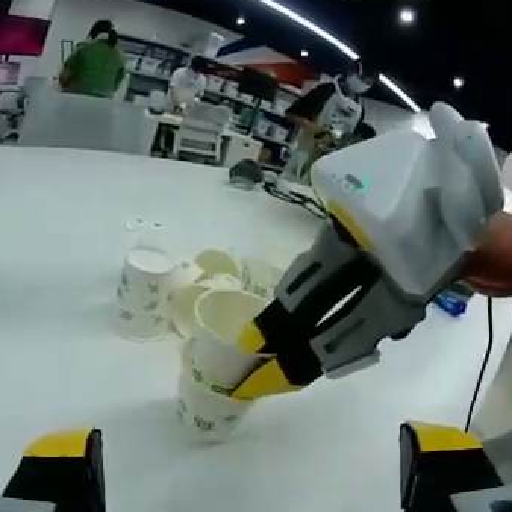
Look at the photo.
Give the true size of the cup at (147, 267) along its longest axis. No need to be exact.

around 10cm

